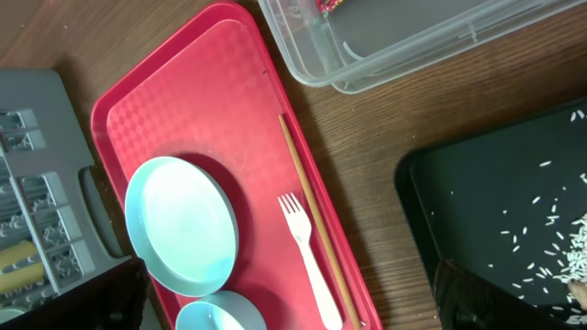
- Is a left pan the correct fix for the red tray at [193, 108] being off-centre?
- Yes.
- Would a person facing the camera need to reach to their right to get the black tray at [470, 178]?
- No.
